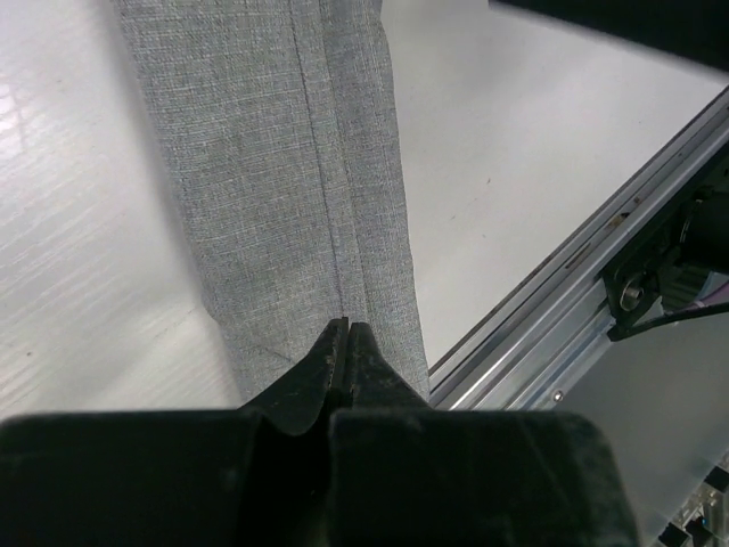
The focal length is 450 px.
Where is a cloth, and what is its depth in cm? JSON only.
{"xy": [269, 96], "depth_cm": 16.4}
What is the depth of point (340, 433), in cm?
3.3
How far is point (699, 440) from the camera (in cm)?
56.3
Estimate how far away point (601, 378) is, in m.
0.38
